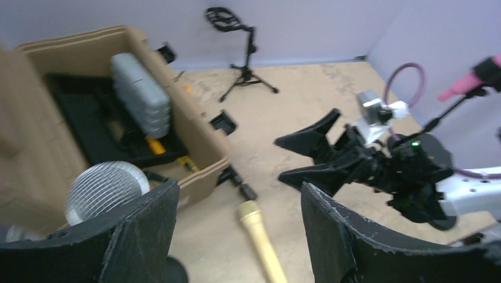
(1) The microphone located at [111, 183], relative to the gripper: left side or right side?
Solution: Left
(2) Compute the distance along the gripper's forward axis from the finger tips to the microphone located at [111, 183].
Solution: Around 1.8 cm
